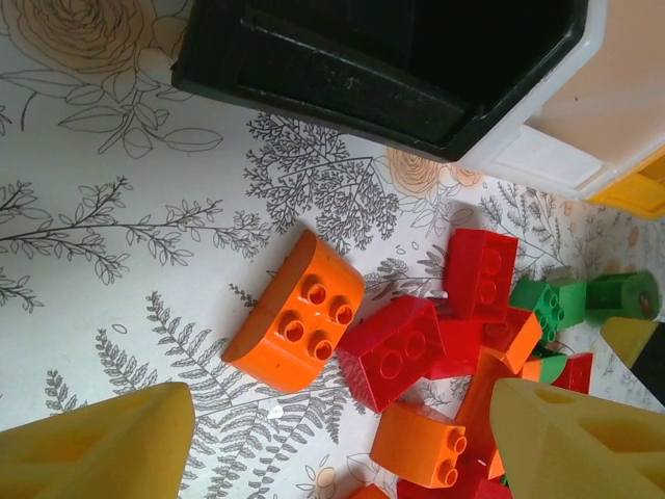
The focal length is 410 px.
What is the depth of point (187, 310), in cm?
14.9
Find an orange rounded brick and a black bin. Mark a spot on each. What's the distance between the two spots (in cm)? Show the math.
Orange rounded brick: pixel (292, 332), depth ≈ 15.2 cm
Black bin: pixel (474, 61), depth ≈ 16.7 cm
Offset across the image ≈ 13.1 cm
Depth offset = 16.7 - 15.2 = 1.5 cm
Straight-line distance = √(offset across the image² + depth offset²) = √(13.1² + 1.5²) = 13.2 cm
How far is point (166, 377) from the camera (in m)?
0.147
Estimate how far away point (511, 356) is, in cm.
21.7
